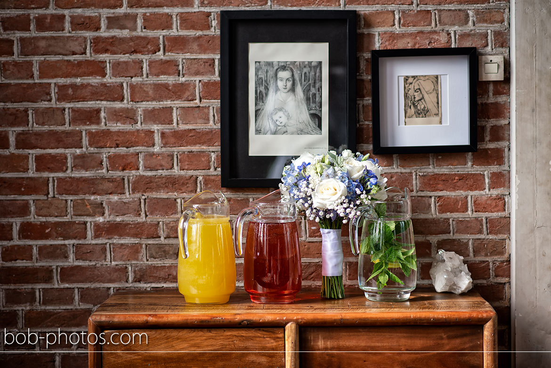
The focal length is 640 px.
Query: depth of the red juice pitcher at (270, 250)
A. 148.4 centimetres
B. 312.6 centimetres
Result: A
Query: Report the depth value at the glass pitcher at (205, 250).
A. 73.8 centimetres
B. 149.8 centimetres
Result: B
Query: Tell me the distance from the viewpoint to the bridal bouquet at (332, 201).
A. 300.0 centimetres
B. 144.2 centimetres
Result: B
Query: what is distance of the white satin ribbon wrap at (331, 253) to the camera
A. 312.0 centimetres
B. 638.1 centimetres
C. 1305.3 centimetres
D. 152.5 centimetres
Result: D
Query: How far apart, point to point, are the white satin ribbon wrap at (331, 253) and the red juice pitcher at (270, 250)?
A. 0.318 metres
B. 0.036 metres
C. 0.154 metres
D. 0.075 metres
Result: C
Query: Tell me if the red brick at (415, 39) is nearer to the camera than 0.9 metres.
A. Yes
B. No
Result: B
